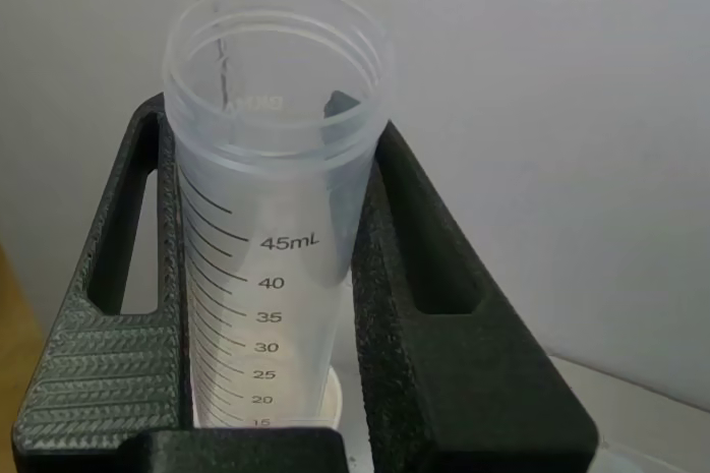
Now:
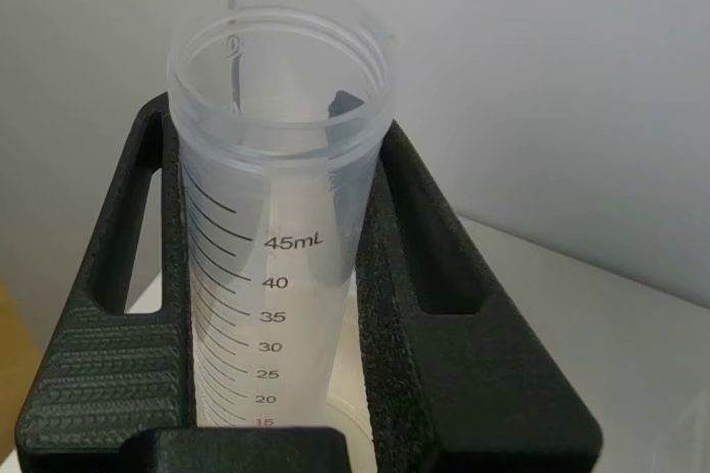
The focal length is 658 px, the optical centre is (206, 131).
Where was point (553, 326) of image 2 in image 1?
hidden
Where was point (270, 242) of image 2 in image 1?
moved
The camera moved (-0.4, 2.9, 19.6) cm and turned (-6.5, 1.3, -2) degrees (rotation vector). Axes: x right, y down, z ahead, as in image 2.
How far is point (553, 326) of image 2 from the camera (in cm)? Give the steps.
Match in image 1: hidden, so can't triangulate
Depth by eye ≈ 29.3 cm
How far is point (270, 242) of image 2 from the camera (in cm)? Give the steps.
Match in image 1: it moved, so can't triangulate
Depth by eye ≈ 10.5 cm
